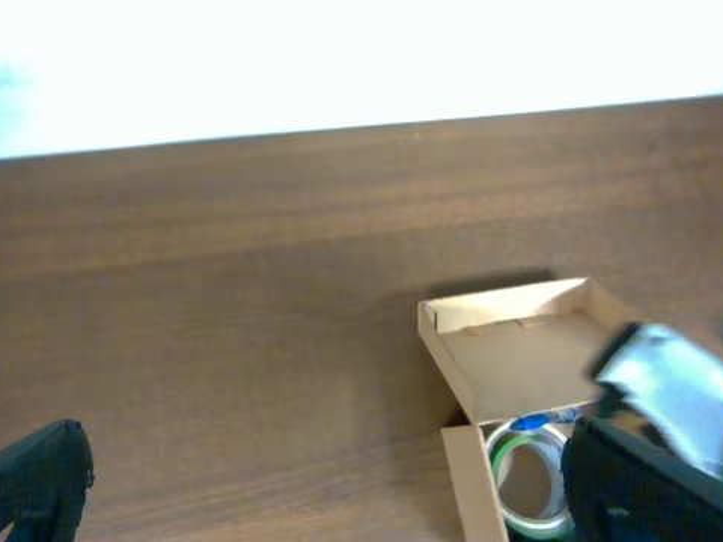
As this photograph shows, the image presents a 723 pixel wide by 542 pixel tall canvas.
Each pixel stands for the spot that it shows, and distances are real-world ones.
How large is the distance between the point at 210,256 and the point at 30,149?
9.77 inches

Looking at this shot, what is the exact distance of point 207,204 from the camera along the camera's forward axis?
562mm

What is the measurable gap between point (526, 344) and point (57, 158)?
0.57 metres

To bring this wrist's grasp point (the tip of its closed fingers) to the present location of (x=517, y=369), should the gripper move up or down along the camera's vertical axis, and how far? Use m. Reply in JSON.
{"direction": "down", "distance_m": 0.062}

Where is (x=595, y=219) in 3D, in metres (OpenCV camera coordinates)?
(0.291, -0.065, 0.623)

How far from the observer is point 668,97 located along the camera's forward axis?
0.70m

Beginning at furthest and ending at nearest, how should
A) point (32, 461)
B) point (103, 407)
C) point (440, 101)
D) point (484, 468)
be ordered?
point (440, 101), point (103, 407), point (484, 468), point (32, 461)

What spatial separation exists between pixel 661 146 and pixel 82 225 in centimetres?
74.3

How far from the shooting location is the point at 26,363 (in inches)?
18.81

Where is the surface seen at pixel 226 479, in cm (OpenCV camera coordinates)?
(-13.2, 20.3, 46.8)

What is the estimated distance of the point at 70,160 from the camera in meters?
0.56

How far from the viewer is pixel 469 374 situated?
1.569 ft

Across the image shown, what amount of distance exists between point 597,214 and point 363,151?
30.3cm

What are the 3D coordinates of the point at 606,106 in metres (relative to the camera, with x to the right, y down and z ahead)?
(0.336, -0.227, 0.687)

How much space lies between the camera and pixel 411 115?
0.63m

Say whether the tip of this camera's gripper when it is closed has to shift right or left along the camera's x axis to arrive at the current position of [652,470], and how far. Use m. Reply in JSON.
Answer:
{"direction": "right", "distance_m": 0.049}

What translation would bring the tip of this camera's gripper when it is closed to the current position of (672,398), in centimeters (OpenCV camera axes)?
(17.1, 3.4, 17.1)

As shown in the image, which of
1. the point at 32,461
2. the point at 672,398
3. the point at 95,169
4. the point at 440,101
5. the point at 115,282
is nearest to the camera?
the point at 32,461

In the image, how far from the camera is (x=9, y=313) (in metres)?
0.49

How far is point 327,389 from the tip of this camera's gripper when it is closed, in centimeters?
42.6

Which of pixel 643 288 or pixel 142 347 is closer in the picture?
pixel 142 347

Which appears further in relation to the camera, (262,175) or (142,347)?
(262,175)

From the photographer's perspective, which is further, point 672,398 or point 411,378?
point 411,378

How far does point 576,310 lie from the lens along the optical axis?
571 mm

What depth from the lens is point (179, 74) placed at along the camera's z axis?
1.592 ft

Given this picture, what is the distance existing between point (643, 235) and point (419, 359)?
0.33m

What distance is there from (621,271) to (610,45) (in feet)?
0.86
